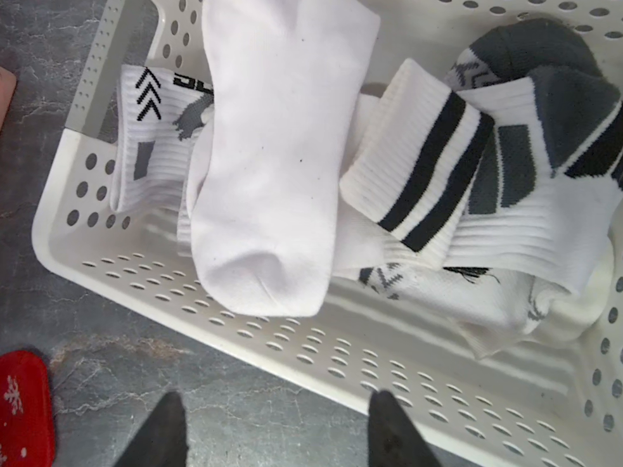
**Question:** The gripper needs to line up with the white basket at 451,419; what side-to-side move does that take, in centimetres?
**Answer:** My estimate is 7.5 cm to the right.

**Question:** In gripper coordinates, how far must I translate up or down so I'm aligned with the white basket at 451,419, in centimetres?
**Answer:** Shift 7.9 cm down.

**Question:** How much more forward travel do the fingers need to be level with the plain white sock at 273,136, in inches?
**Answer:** 5.1 in forward.

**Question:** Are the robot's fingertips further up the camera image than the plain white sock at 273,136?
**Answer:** No.

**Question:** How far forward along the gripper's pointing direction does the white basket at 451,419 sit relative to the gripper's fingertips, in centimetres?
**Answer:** Around 5.8 cm forward.

